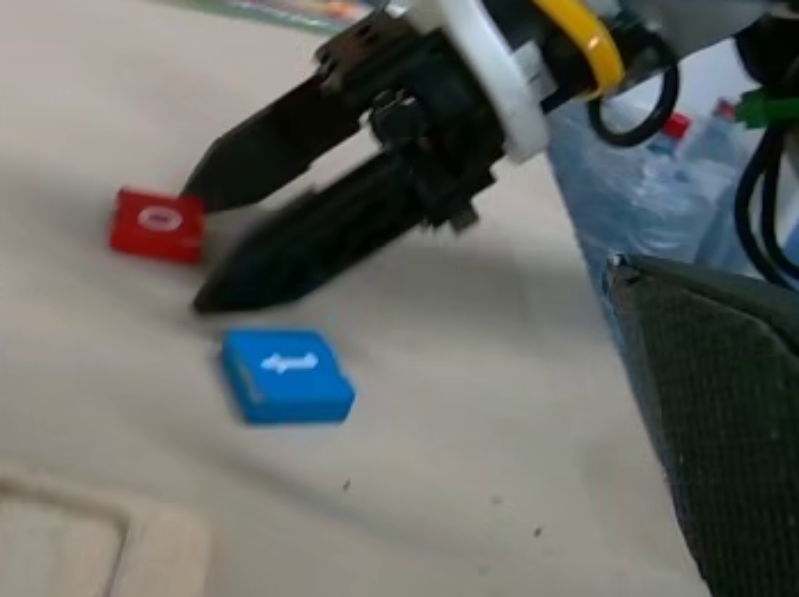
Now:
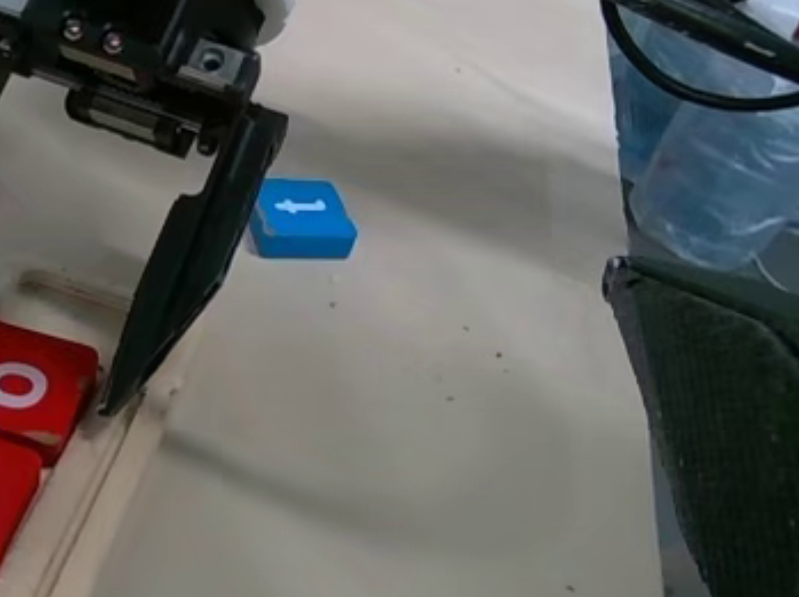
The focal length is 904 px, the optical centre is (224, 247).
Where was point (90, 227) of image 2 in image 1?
[53, 409]
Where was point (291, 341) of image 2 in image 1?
[308, 539]
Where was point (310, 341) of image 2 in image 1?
[329, 537]
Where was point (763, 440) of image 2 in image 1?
on the gripper
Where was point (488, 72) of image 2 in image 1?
hidden
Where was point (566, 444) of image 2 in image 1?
out of view
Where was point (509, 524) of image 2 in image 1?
out of view
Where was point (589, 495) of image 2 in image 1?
out of view
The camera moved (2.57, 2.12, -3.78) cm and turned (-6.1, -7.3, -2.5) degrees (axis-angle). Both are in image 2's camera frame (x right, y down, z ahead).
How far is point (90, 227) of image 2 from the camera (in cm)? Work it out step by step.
In image 1: (53, 409)
Lens distortion: small
Without the rotation = (53, 409) rotated by (6.1, 7.3, 2.5) degrees = (167, 304)
Disparity in x = 167 - 90 = 77 px
Pixels from centre = 167 - 224 = -57 px
Depth = (focal length × move right - pixels from centre × move ahead) / disparity = (904 × 2.57 - (-57) × (-3.78)) / 77 = (2323.28 - 215.46) / 77 = 2107.82 / 77 = 27.4 cm
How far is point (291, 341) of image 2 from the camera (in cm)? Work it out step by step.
In image 1: (308, 539)
Lens distortion: small
Without the rotation = (308, 539) rotated by (6.1, 7.3, 2.5) degrees = (411, 446)
Disparity in x = 411 - 291 = 120 px
Pixels from centre = 411 - 224 = 187 px
Depth = (focal length × move right - pixels from centre × move ahead) / disparity = (904 × 2.57 - 187 × (-3.78)) / 120 = (2323.28 - (-706.86)) / 120 = 3030.14 / 120 = 25.3 cm
